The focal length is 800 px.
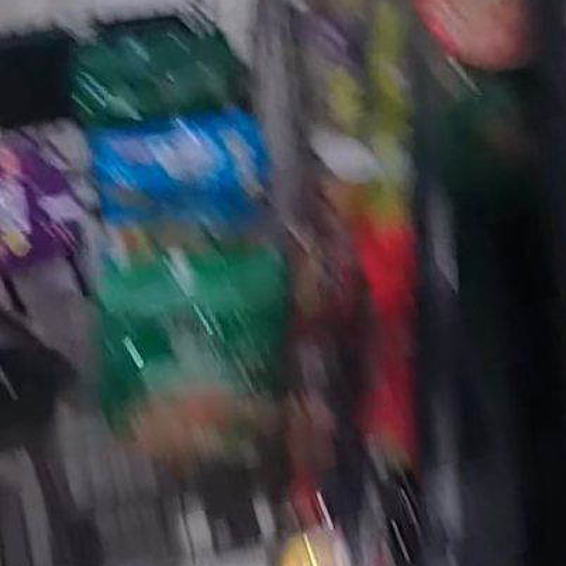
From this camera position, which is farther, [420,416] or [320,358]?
[320,358]

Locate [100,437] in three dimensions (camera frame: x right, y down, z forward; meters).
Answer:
(-0.297, 0.247, 1.316)

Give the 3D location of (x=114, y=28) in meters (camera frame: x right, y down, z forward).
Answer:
(-0.199, -0.301, 0.907)

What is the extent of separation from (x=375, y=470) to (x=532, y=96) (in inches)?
19.87

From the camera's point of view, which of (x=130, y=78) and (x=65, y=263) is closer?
(x=130, y=78)

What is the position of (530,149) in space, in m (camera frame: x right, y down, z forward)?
(0.204, -0.112, 0.687)

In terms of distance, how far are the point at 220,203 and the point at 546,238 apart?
336 millimetres

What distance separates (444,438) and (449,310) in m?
0.11

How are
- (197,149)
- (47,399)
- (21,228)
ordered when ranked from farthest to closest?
(21,228), (197,149), (47,399)

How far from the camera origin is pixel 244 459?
1.23 metres

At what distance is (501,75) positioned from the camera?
674 mm

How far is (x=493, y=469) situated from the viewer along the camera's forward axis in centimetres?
71.0

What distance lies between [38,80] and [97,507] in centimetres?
70.4

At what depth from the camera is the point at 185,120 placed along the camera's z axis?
84.6 cm

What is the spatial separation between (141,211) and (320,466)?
506 mm

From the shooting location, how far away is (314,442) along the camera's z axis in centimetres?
120.4

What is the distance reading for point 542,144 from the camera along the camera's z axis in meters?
0.68

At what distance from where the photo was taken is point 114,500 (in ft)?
4.28

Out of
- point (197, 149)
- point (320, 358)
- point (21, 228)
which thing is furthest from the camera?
point (320, 358)

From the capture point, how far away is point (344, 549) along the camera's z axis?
1065 millimetres

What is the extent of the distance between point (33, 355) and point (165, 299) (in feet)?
1.17

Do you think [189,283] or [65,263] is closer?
[189,283]

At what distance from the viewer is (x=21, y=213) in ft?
3.12
